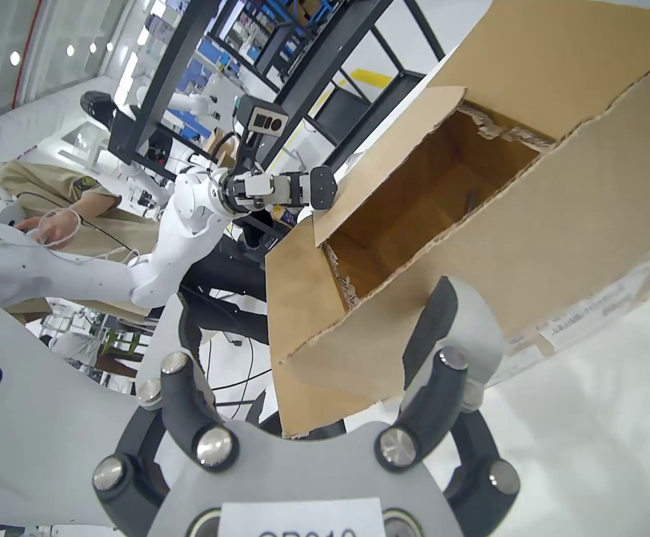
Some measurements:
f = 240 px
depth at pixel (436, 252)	11 centimeters
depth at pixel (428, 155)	37 centimeters
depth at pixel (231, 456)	6 centimeters
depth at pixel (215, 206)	40 centimeters
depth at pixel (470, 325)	8 centimeters
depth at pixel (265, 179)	33 centimeters
